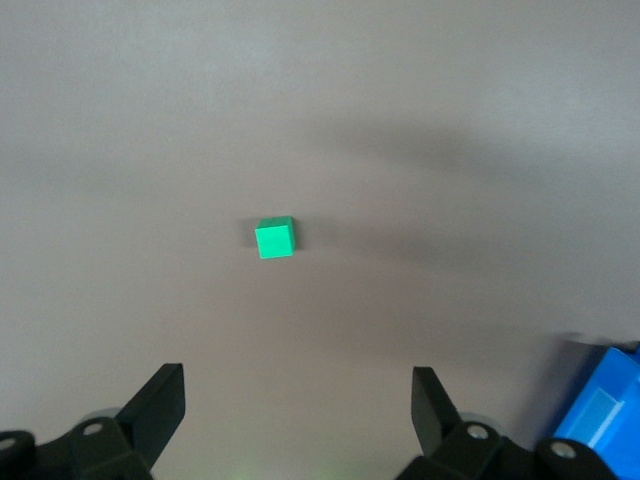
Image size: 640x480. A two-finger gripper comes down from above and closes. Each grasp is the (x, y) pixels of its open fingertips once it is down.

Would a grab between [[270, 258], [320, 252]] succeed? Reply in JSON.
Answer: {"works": false, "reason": "slips"}

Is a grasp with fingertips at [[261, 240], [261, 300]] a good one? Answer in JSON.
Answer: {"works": false, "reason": "finger_hits_object"}

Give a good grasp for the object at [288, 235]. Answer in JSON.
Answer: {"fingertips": [[252, 237], [303, 230]]}

